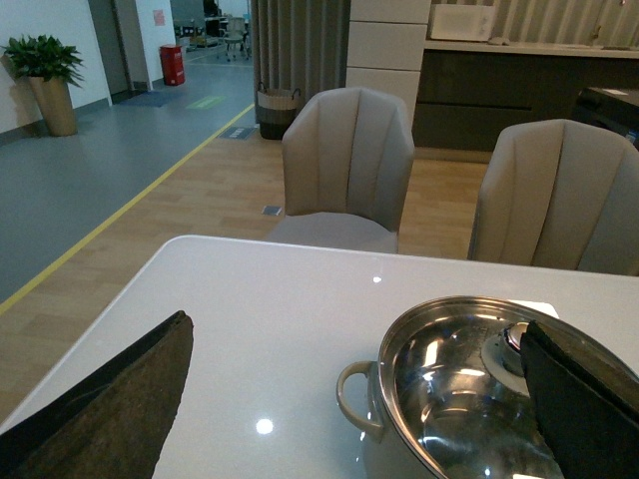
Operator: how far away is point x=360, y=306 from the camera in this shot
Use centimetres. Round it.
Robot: 67 cm
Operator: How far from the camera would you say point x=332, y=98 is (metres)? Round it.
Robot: 1.43 m
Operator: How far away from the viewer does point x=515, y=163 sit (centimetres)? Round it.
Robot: 108 cm
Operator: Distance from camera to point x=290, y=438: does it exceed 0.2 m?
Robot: Yes
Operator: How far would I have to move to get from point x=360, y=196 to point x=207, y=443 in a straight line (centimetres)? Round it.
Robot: 122 cm
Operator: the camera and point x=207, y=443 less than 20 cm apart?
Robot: No
